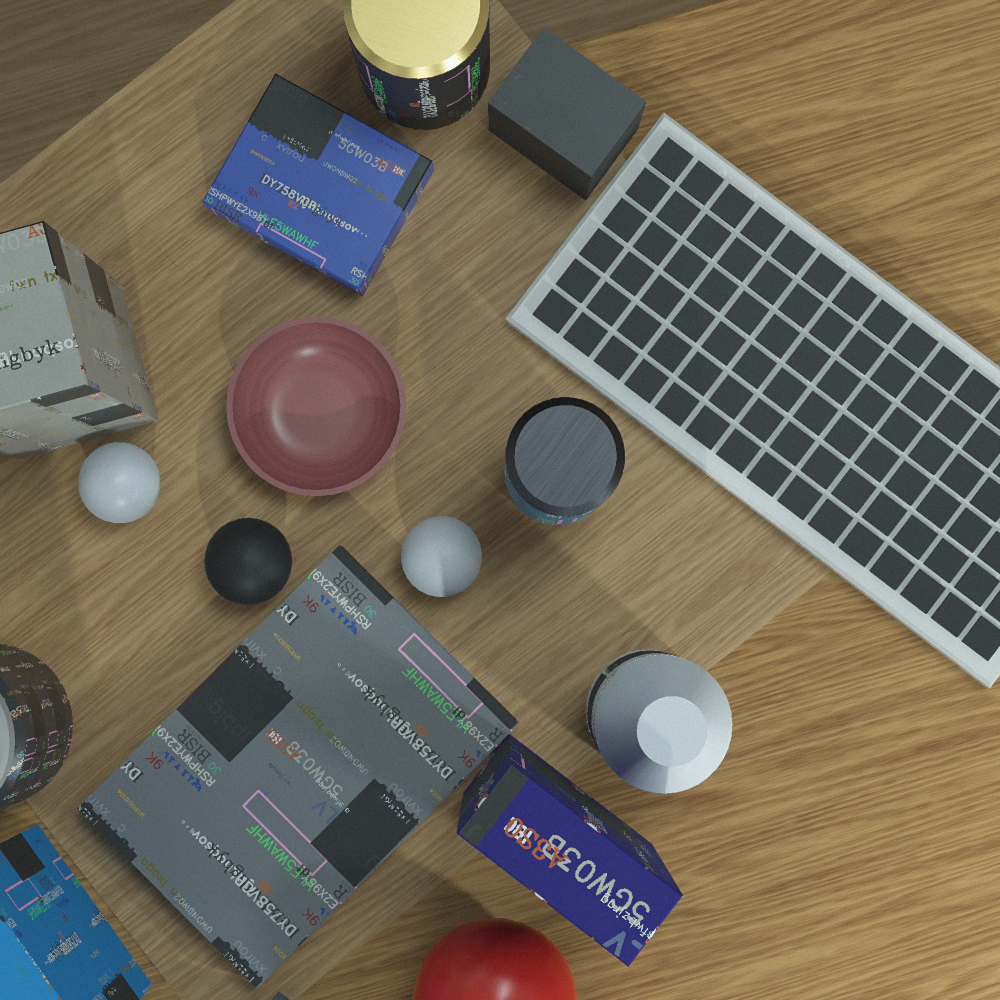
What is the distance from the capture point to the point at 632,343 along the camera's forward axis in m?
1.110

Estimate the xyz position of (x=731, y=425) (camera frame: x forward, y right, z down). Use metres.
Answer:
(1.108, 0.115, -0.037)

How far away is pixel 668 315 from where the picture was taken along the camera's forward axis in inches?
43.60

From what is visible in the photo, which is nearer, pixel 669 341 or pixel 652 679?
pixel 652 679

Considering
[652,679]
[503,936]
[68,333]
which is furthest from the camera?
[503,936]

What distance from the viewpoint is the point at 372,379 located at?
1.115 m

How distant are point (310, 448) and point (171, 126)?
0.177 meters

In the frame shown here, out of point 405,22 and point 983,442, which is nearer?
point 405,22

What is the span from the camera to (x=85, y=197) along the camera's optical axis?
1127 mm

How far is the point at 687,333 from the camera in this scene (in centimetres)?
110.7

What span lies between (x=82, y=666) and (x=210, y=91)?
0.970ft

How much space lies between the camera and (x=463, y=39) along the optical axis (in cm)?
100.7

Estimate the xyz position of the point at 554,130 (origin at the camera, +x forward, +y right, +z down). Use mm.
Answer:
(1063, 26, -175)

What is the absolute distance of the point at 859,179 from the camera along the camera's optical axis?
1.128 m

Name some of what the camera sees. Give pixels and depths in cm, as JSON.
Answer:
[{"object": "box", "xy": [567, 849], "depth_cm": 92.6}, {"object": "bottle", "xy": [658, 720], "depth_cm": 95.7}]

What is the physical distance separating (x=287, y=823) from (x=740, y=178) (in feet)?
1.276

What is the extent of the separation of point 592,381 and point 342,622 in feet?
0.562

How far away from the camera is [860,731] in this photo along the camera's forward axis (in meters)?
1.117
